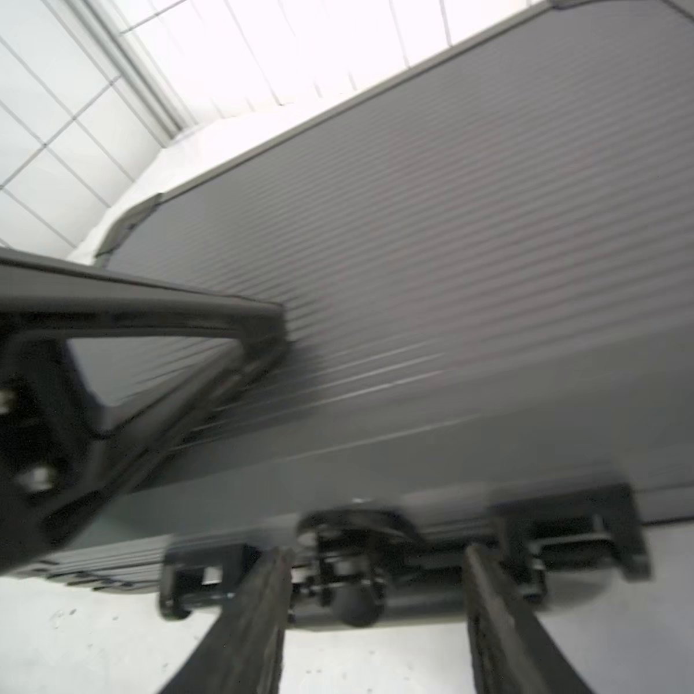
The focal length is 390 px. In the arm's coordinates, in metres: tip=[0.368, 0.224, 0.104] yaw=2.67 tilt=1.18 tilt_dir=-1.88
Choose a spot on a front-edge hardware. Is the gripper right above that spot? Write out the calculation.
Front-edge hardware: pixel (355, 577)
Where the gripper would land: (423, 593)
Error right in the image ≈ -0.013 m
Error up in the image ≈ 0.001 m
Image right, in the arm's axes = (cos(yaw), sin(yaw)) = (cos(2.67), sin(2.67)) = (-0.891, 0.454)
Image up, in the arm's axes = (-sin(yaw), cos(yaw)) = (-0.454, -0.891)
Move = error right × image right + error up × image up = -0.013 × (-0.891, 0.454) + 0.001 × (-0.454, -0.891) = (0.011, -0.007) m
New position = tip + move = (0.368, 0.224) + (0.011, -0.007) = (0.379, 0.217) m
Length of the move = √(0.011² + (-0.007)²) = 0.013 m
Lined up (within 0.02 m)? 0.013 < 0.02, so yes
